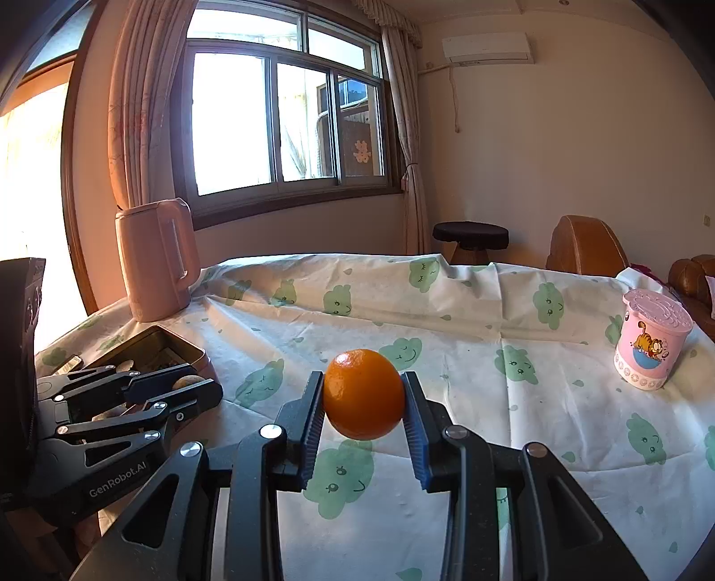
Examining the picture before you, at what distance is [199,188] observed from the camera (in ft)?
3.537

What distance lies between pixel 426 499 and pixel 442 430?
10.1 cm

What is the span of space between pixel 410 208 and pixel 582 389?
7.270 ft

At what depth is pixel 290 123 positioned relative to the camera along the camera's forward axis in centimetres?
138.0

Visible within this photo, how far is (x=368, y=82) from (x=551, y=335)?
7.630ft

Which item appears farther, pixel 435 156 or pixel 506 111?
pixel 435 156

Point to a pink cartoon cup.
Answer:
(649, 344)

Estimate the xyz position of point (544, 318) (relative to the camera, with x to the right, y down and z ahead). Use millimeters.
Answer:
(225, 13, 281)

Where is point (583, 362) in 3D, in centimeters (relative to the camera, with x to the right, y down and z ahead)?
(24.9, 6.1, 22.7)

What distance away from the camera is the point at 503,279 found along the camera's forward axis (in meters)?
0.325

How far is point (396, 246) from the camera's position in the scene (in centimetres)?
230.0

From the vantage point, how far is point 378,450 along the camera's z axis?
0.179m

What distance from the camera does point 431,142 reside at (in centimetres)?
214.1

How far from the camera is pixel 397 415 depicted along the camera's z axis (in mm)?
101

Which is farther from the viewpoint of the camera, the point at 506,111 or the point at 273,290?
the point at 506,111

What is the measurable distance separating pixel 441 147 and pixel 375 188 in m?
0.845

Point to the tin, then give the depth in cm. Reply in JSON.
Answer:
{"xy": [178, 344], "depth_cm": 27.0}

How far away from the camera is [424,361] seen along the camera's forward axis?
0.894ft

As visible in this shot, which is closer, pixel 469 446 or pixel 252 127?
pixel 469 446
